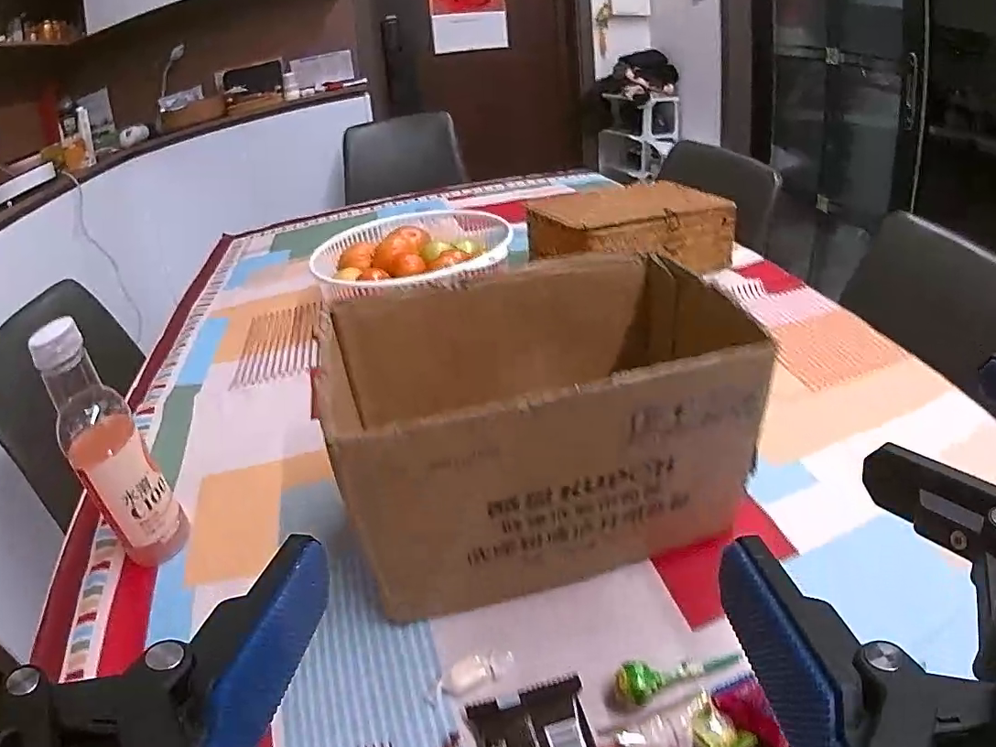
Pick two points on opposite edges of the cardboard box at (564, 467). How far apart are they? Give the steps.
Actual span ~ 20.7 cm
Opposite edges: (522, 268), (587, 575)
Span in pixels = sqrt((587 - 522)**2 + (575 - 268)**2) = 314 px
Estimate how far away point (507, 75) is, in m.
2.30
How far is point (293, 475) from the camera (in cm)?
44.9
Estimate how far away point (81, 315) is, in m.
0.76
